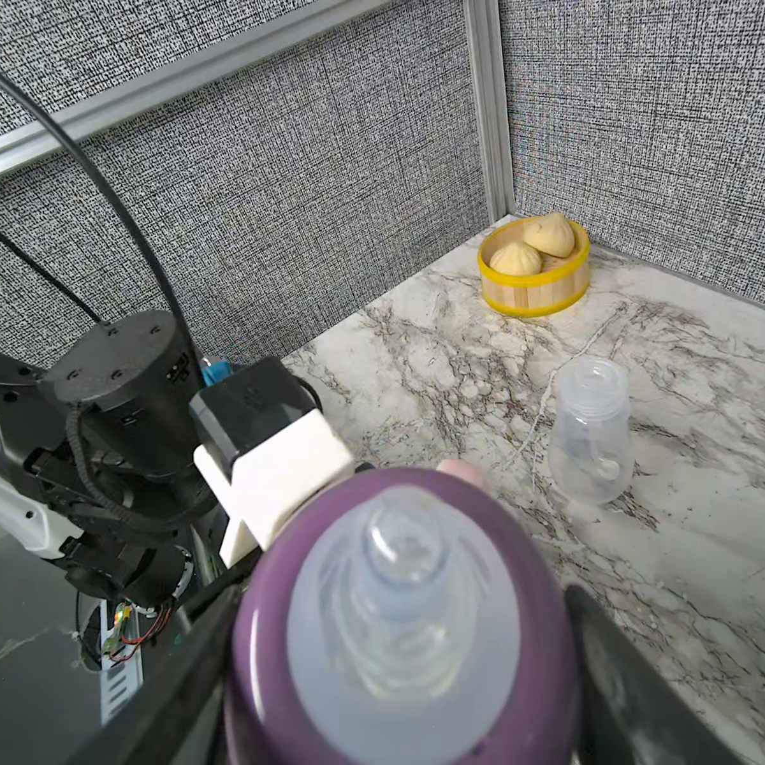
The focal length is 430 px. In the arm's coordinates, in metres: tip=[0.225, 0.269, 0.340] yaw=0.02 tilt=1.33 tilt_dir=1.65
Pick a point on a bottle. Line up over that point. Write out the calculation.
Bottle: at (593, 444)
Spot straight below the gripper: (407, 615)
Offset right in the image ≈ 0.107 m
Offset up in the image ≈ 0.201 m
Image right, in the arm's axes = (cos(yaw), sin(yaw)) = (cos(0.02), sin(0.02)) = (1.000, 0.020)
Image up, in the arm's axes = (-sin(yaw), cos(yaw)) = (-0.020, 1.000)
Move = offset right × image right + offset up × image up = 0.107 × (1.000, 0.020) + 0.201 × (-0.020, 1.000) = (0.103, 0.203) m
New position = tip + move = (0.225, 0.269) + (0.103, 0.203) = (0.328, 0.472) m
Length of the move = √(0.103² + 0.203²) = 0.228 m
Lined up to begin with (within 0.02 m)? 0.228 ≥ 0.02, so no
